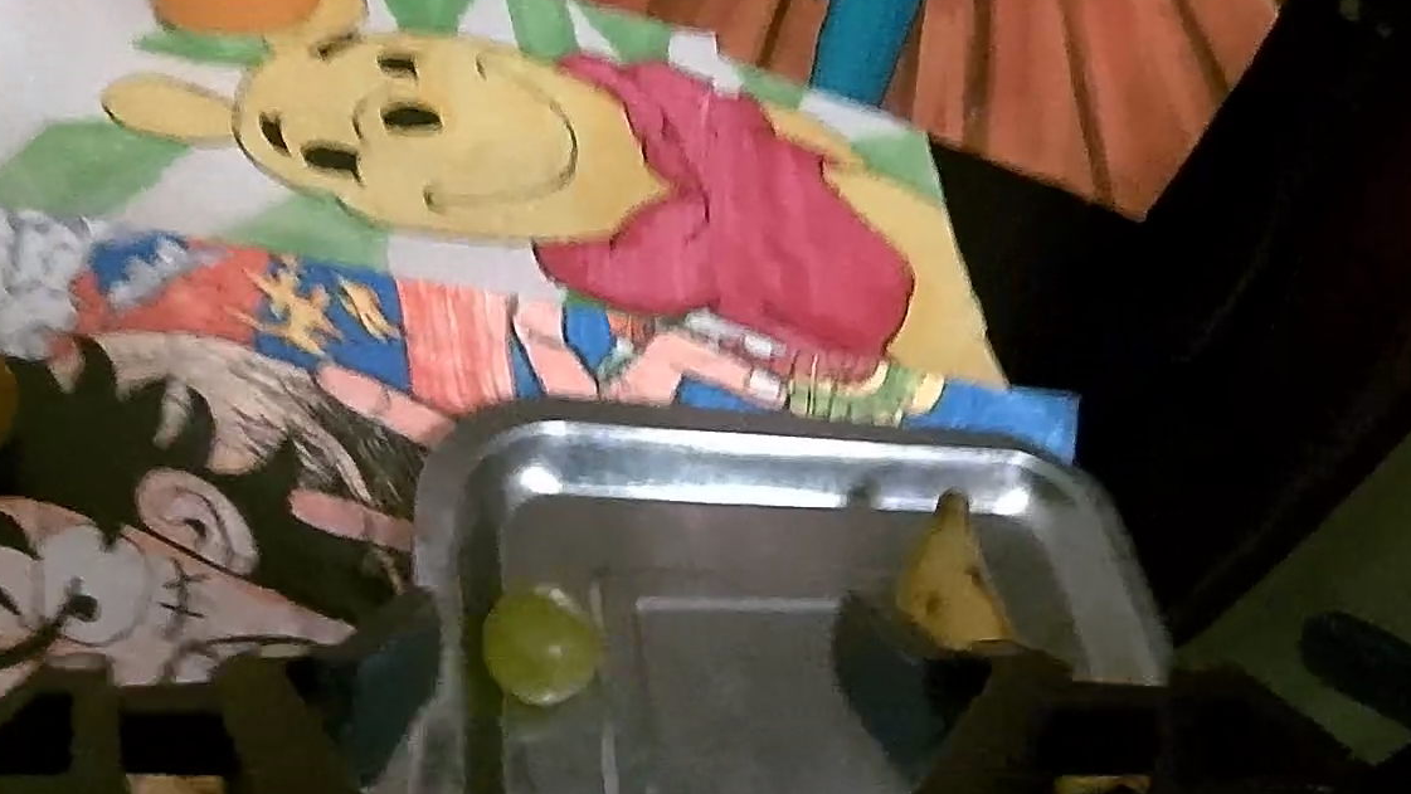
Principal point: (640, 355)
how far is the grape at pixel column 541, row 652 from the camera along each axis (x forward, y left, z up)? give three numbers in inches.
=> (7.5, 0.8, -2.2)
